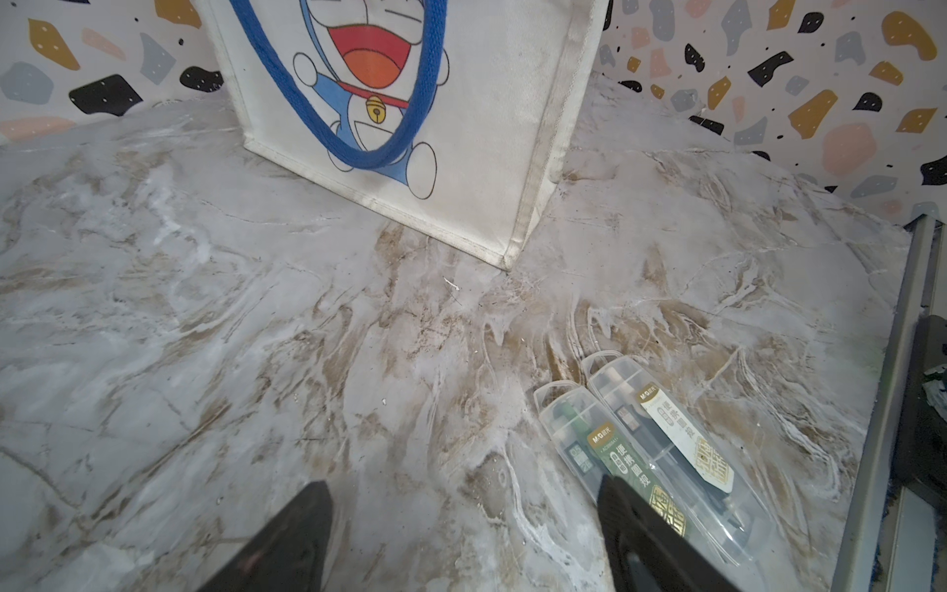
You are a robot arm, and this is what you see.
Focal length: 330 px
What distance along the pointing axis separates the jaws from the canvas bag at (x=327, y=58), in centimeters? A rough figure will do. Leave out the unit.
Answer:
23
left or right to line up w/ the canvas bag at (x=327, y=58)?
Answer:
left
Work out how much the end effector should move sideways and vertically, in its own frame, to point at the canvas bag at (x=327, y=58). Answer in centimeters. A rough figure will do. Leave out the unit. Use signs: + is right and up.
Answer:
(-10, 13)
